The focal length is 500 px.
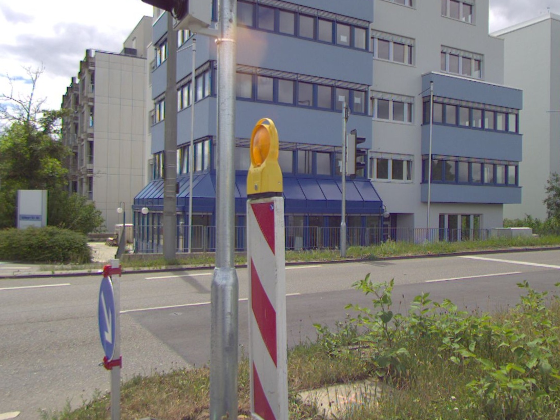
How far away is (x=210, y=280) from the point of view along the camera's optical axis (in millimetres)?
9763

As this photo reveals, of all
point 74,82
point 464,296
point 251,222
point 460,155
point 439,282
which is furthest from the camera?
point 74,82

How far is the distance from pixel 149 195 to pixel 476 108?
2591cm

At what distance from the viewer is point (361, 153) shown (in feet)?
97.8

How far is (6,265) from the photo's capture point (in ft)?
44.0

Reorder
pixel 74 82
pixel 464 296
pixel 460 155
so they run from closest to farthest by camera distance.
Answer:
pixel 464 296 → pixel 460 155 → pixel 74 82

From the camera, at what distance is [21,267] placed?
12.1 meters

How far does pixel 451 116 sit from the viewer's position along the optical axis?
40172 mm

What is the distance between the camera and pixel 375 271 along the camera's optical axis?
10928 millimetres

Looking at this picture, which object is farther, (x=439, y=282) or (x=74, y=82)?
(x=74, y=82)

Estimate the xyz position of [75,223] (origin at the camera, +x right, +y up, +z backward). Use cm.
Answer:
(-752, -48, -1861)

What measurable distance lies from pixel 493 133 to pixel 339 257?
2596 centimetres

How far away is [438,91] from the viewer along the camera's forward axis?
3259 centimetres

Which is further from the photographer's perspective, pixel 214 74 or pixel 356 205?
pixel 356 205

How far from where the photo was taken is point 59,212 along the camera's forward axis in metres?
18.0

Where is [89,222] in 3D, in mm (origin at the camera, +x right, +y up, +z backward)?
(-7116, -437, -18925)

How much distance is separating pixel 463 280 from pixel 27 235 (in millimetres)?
12742

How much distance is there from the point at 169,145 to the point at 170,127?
46cm

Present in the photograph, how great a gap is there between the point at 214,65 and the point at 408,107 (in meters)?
32.0

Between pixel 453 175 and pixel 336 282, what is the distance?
87.2 ft

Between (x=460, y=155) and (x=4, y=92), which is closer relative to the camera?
(x=4, y=92)

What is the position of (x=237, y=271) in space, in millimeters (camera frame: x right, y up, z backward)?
(-931, -1289, -11134)

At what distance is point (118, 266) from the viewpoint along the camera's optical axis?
11876 millimetres
